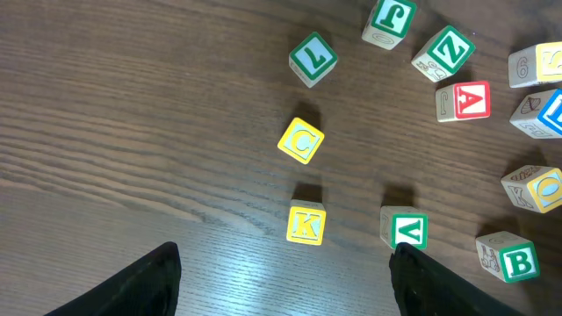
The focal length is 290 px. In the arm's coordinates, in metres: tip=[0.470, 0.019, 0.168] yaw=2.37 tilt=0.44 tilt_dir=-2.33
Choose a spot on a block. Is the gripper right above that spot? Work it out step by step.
Block: at (440, 60)
Where the gripper would land: (282, 191)
Offset right in the picture: about 0.127 m
Offset up in the picture: about 0.113 m
Picture right, in the arm's axes = (cos(yaw), sin(yaw)) = (cos(2.37), sin(2.37)) = (-0.717, 0.697)
Picture up, in the arm's axes = (-sin(yaw), cos(yaw)) = (-0.697, -0.717)
Move = offset right * picture right + offset up * picture up = 0.127 * (-0.717, 0.697) + 0.113 * (-0.697, -0.717) = (-0.170, 0.007) m
Goal = tip + move = (0.470, 0.019) + (-0.170, 0.007) = (0.300, 0.026) m
Length of the move = sqrt((-0.170)^2 + 0.007^2) = 0.170 m
Lined up (within 0.02 m)? 0.170 >= 0.02, so no
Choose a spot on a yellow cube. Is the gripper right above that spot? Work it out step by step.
Yellow cube: at (303, 137)
Where the gripper would land: (282, 191)
Offset right in the picture: about 0.016 m
Offset up in the picture: about 0.049 m
Picture right, in the arm's axes = (cos(yaw), sin(yaw)) = (cos(2.37), sin(2.37)) = (-0.717, 0.697)
Picture up, in the arm's axes = (-sin(yaw), cos(yaw)) = (-0.697, -0.717)
Move = offset right * picture right + offset up * picture up = 0.016 * (-0.717, 0.697) + 0.049 * (-0.697, -0.717) = (-0.046, -0.024) m
Goal = tip + move = (0.470, 0.019) + (-0.046, -0.024) = (0.424, -0.005) m
Length of the move = sqrt((-0.046)^2 + (-0.024)^2) = 0.052 m
Lined up (within 0.02 m)? 0.052 >= 0.02, so no
